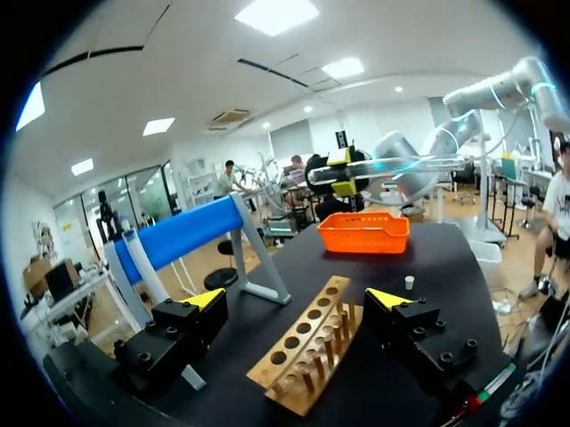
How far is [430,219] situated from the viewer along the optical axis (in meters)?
2.319

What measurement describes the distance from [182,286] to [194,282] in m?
0.193

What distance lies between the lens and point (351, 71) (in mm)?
2359

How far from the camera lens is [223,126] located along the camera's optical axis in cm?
421.4

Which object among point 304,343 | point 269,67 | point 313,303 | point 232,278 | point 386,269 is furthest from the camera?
point 269,67

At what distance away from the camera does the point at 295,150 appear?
5.889m

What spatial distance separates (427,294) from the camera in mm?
315

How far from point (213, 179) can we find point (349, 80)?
13.321 feet

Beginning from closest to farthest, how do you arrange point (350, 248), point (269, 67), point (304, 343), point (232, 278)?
point (304, 343) → point (350, 248) → point (232, 278) → point (269, 67)

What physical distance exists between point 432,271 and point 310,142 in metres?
5.801

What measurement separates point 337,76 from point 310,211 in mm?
2584

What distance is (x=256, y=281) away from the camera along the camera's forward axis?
21.35 inches

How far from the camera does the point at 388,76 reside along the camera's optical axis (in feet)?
8.110

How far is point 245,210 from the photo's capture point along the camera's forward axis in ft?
1.299

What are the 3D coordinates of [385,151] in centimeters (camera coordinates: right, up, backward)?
(21.7, 17.0, -39.2)

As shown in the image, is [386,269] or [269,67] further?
[269,67]

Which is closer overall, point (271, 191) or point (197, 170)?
point (271, 191)

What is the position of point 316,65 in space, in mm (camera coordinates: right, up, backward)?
(346, 2452, -2166)

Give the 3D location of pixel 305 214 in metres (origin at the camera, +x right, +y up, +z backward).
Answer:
(0.174, 0.128, -3.063)

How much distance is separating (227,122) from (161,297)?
4.774m

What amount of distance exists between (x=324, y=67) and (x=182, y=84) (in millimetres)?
2132

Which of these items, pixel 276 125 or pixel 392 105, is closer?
pixel 392 105

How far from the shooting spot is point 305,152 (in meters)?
5.739
